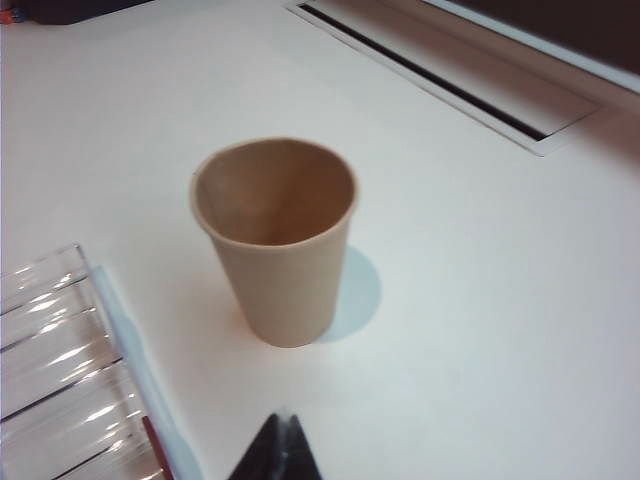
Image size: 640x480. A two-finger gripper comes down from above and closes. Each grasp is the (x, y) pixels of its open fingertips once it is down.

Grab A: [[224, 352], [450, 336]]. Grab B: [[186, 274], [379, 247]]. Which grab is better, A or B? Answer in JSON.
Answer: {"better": "B", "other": "misses"}

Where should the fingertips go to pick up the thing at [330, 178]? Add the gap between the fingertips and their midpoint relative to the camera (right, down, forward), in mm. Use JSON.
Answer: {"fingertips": [[185, 243], [373, 218]], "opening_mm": 90, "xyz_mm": [-21, -4, 218]}

